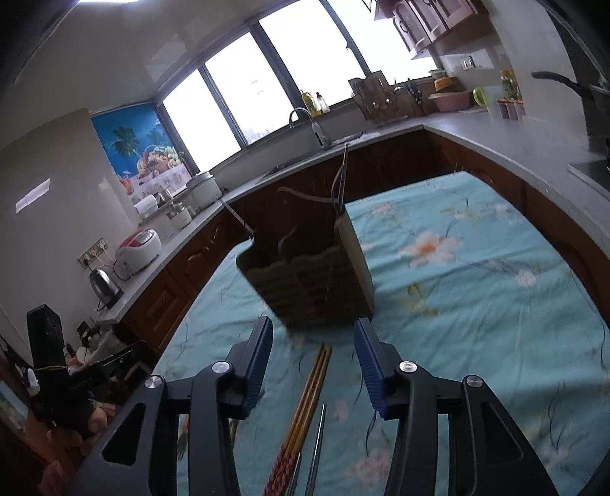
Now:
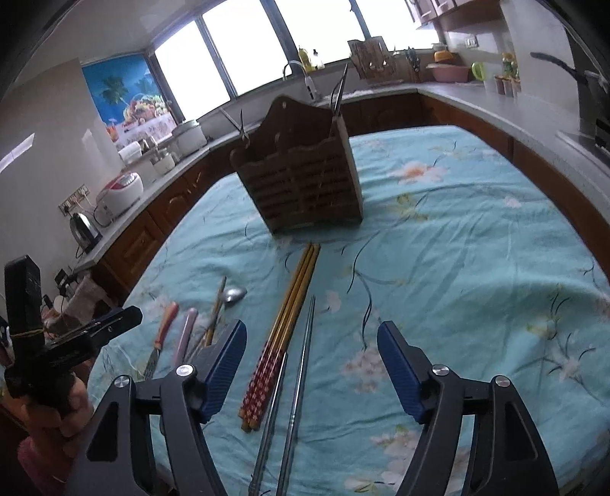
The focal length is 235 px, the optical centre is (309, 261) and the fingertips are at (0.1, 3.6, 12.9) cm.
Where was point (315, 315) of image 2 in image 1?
[326, 421]
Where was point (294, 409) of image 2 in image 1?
out of view
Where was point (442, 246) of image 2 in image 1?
[449, 348]
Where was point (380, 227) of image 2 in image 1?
[390, 328]
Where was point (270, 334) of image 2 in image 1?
[285, 438]
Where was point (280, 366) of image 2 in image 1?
[295, 465]
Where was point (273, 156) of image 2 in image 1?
[278, 265]
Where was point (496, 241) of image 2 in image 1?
[505, 335]
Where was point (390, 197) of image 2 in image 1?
[401, 287]
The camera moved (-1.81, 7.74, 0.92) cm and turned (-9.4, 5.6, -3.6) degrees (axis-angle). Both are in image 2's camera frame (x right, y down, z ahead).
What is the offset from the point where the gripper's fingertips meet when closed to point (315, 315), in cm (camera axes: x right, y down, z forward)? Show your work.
Match in image 1: (326, 421)
Lens distortion: too large to triangulate
Estimated depth ≈ 20.6 cm
Right of the camera = (x − centre x) × depth / focal length = (315 − 309) × 20.6 / 235 = 0.5 cm
Down from the camera = (y − centre y) × depth / focal length = (315 − 261) × 20.6 / 235 = 4.7 cm
From the fingertips = (right, down, depth) − fingertips = (0.5, 4.7, 20.6) − (0.1, 3.6, 12.9) = (0.4, 1.1, 7.7) cm
If I closed now, would that point be between the fingertips? no
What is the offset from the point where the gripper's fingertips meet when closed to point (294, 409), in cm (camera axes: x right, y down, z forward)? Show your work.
Match in image 1: out of view, so can't triangulate
Estimated depth ≈ 14.7 cm
Right of the camera ≈ -1.1 cm
Down from the camera ≈ 10.9 cm
From the fingertips = (right, down, depth) − fingertips = (-1.1, 10.9, 14.7) − (0.1, 3.6, 12.9) = (-1.2, 7.3, 1.8) cm
If I closed now, would that point be between the fingertips? no
